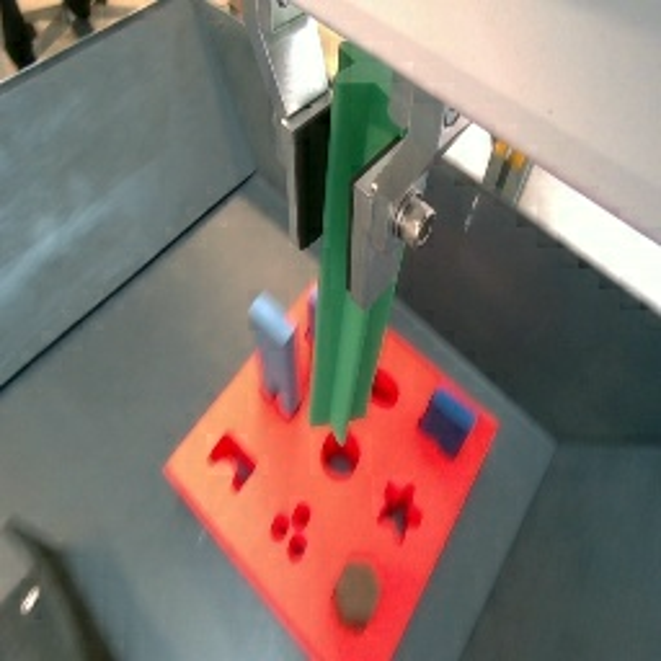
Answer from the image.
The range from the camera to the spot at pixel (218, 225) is 22.6 inches.
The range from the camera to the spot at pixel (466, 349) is 18.8 inches.
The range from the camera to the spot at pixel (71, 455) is 16.9 inches.
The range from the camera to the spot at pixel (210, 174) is 22.9 inches.
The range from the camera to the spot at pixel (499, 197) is 15.1 inches.
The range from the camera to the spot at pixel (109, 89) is 20.1 inches.
